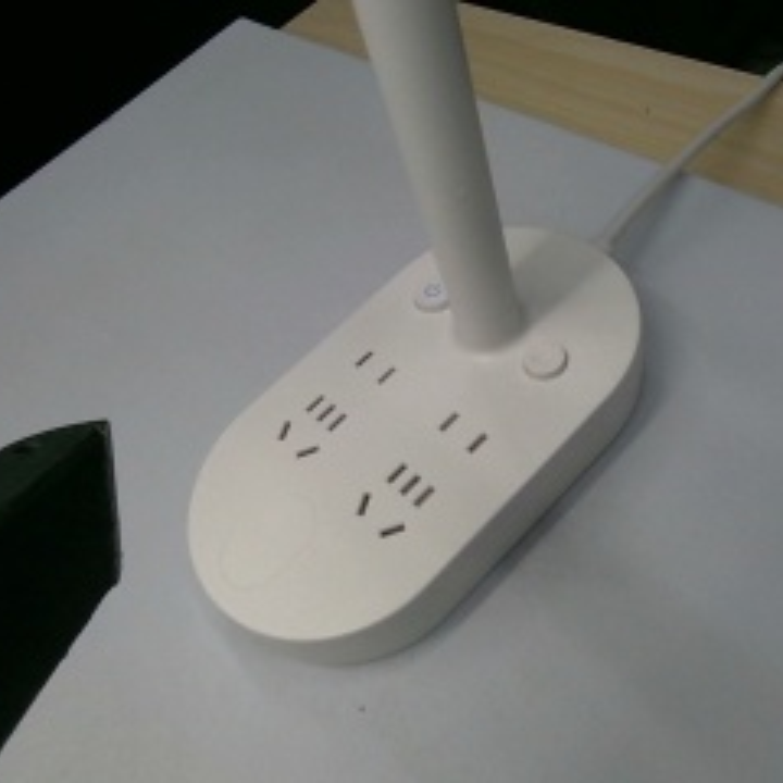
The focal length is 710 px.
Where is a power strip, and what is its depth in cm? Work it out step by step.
Location: (409, 448)
Endpoints: (238, 621), (604, 254)
Apparent size = sqrt((604 - 238)^2 + (621 - 254)^2) = 518 px
Actual size: about 17.4 cm
Distance from the camera = focal length * actual size / apparent size = 710 * 17.4 / 518 = 23.8 cm
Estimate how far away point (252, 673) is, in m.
0.235
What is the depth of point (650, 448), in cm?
23.8
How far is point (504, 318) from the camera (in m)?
0.231
